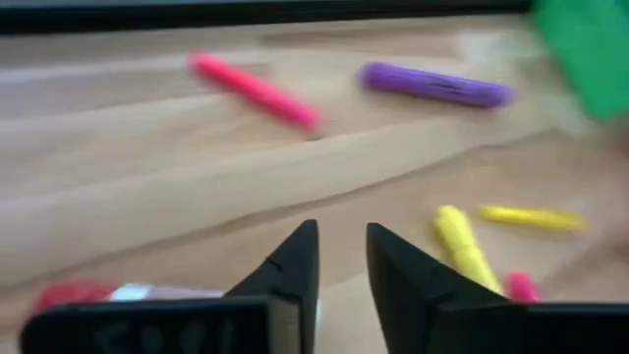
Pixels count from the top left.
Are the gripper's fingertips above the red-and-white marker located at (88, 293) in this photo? Yes.
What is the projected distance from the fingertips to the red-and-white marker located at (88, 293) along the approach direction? Depth-wise, along the approach, the red-and-white marker located at (88, 293) lies in front of the fingers by 0.7 in.
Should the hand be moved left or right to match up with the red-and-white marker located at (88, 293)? In this image, the red-and-white marker located at (88, 293) sits on the gripper's left.
